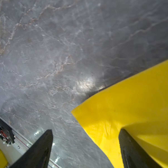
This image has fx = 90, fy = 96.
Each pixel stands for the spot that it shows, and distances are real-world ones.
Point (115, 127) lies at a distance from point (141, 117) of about 27 mm.
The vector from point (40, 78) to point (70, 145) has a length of 113 mm.
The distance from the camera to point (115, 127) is 92 mm.
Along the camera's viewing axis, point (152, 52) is 61 mm out.
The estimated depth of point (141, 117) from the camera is 76 mm.
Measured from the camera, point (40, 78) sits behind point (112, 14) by 71 mm.
